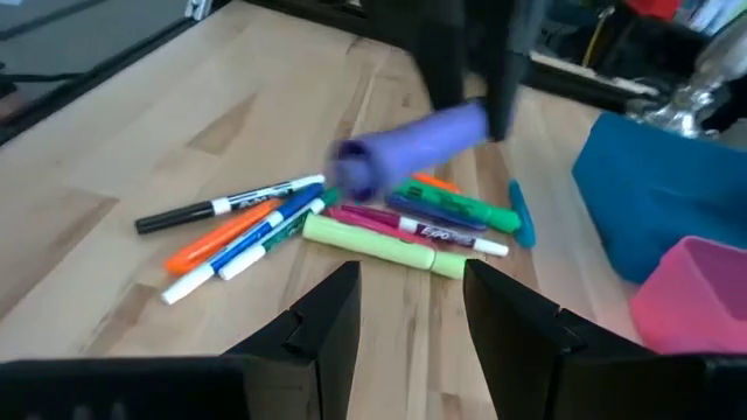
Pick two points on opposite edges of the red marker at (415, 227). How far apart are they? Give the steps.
Actual size ≈ 13.7 cm
Edges: (342, 206), (507, 254)
Apparent size = √((507 − 342)² + (254 − 206)²) = 172 px
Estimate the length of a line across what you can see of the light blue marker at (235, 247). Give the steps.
Actual size ≈ 13.5 cm
Edges: (164, 300), (322, 184)
Apparent size = √((322 − 164)² + (300 − 184)²) = 196 px
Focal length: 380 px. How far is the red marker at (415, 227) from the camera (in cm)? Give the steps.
Distance = focal length × actual size ÷ apparent size = 380 × 13.7 ÷ 172 = 30.3 cm
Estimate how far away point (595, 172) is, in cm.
38.3
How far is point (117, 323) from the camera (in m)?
0.198
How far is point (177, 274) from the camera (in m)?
0.226
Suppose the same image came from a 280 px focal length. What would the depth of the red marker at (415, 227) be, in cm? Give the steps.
Distance = focal length × actual size ÷ apparent size = 280 × 13.7 ÷ 172 = 22.3 cm
